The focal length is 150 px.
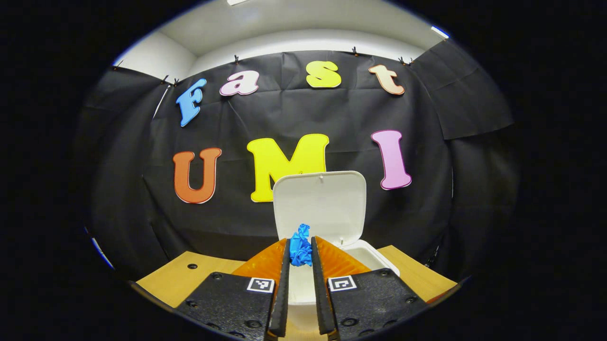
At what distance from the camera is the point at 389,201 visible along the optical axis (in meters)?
0.58

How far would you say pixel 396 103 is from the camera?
0.61 m

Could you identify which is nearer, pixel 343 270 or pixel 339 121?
pixel 343 270

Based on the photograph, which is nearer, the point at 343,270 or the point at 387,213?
the point at 343,270

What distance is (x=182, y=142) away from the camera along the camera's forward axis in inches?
24.08

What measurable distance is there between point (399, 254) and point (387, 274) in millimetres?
720

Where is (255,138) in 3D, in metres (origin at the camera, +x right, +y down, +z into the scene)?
(-0.202, -0.181, 0.632)

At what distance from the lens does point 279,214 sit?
0.29m

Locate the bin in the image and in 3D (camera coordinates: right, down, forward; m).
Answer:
(374, 258), at (0.140, 0.183, 0.223)

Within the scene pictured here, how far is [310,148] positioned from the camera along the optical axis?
2.072 ft

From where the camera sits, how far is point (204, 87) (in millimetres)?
637

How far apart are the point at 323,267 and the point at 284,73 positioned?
3.027ft

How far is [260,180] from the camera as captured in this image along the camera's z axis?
0.61 m

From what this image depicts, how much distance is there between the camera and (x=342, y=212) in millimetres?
287

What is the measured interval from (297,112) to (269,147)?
228mm

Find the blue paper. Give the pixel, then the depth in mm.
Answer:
(299, 245), 119 mm

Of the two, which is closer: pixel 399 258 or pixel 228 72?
pixel 399 258

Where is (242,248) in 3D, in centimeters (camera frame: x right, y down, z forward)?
(-26.4, 37.5, 56.1)

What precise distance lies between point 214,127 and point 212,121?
4.5cm
